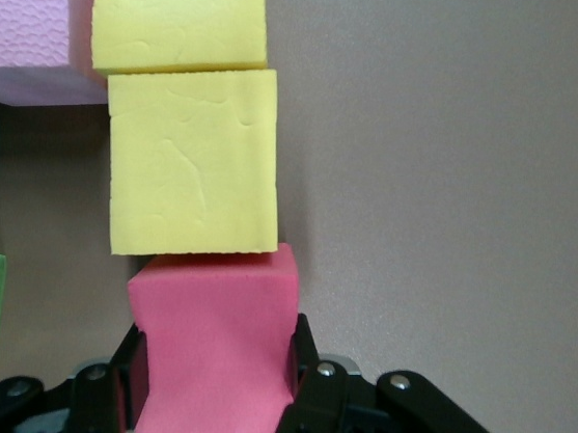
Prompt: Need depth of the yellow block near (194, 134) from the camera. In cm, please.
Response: 14.0 centimetres

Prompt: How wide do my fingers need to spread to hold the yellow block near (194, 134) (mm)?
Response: 57 millimetres

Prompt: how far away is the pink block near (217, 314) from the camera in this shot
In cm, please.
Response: 13.5 centimetres

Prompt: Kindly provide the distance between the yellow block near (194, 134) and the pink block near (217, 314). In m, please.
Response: 0.062 metres

